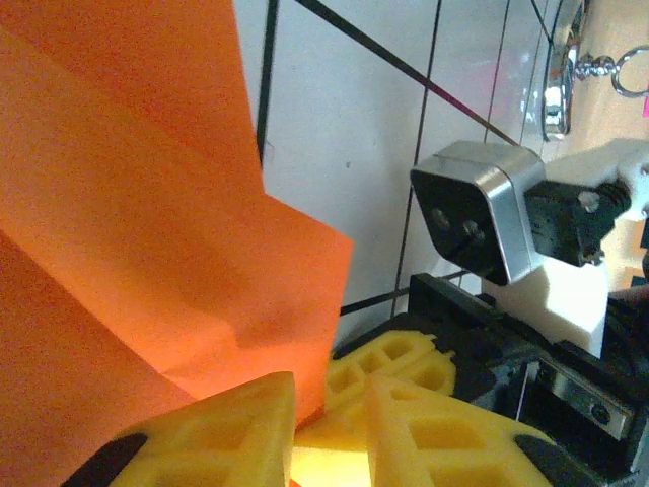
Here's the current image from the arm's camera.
<question>Work out how far the spot at (295, 136) is from the camera's viewpoint. In inches, please. Round it.</question>
<answer>5</answer>
<question>Does the spot at (618, 134) lie farther from the camera than the spot at (110, 458)?</question>
<answer>yep</answer>
<question>How far off is the spot at (228, 118) from whoever took this picture (inches)? Round it.</question>
<answer>4</answer>
<question>How far is the spot at (625, 35) away from the spot at (618, 134) (inches)? Round it.</question>
<answer>6</answer>
<question>Next: depth of the spot at (625, 35) minus depth of the spot at (526, 158). In inches, please. Round it.</question>
<answer>18</answer>
